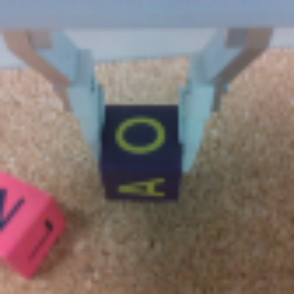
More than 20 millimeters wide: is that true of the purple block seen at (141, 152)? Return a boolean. true
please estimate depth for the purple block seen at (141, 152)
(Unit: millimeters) 182 millimeters
